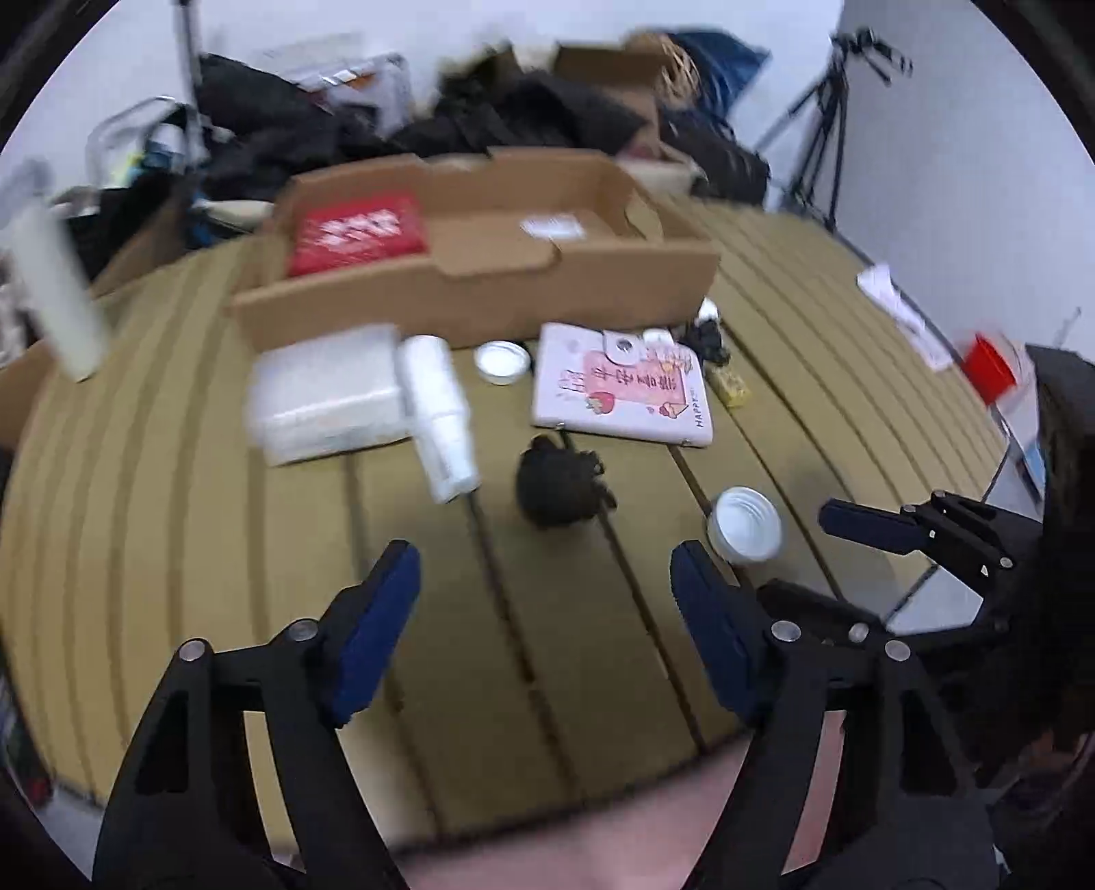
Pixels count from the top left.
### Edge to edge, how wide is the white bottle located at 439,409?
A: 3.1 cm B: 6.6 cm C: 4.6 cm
A: 3.1 cm

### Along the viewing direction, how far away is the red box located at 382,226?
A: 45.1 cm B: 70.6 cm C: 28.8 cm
C: 28.8 cm

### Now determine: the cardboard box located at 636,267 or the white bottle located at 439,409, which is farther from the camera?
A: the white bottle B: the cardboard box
B: the cardboard box

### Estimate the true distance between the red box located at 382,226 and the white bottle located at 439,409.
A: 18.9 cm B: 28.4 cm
A: 18.9 cm

